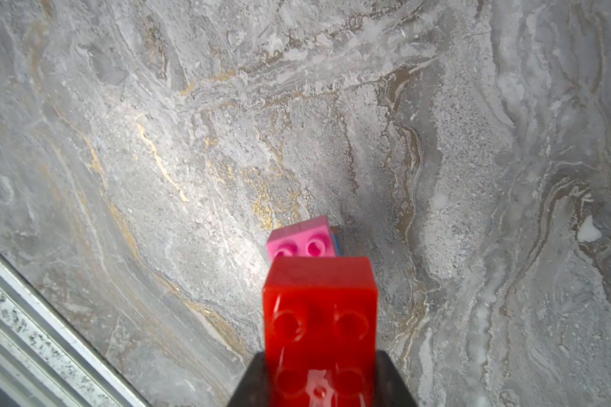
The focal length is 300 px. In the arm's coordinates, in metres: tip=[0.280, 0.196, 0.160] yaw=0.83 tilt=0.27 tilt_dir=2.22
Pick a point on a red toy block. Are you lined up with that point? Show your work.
Red toy block: pixel (320, 294)
Where the gripper would land: (325, 370)
Error right in the image ~ -0.002 m
Error up in the image ~ 0.029 m
Image right, in the arm's axes = (cos(yaw), sin(yaw)) = (cos(0.83), sin(0.83)) = (0.675, 0.738)
Image up, in the arm's axes = (-sin(yaw), cos(yaw)) = (-0.738, 0.675)
Move = error right * image right + error up * image up = -0.002 * (0.675, 0.738) + 0.029 * (-0.738, 0.675) = (-0.023, 0.018) m
Goal = tip + move = (0.280, 0.196) + (-0.023, 0.018) = (0.257, 0.214) m
Distance to move = sqrt((-0.023)**2 + 0.018**2) = 0.029 m
Lined up (within 0.02 m)? 0.029 >= 0.02, so no
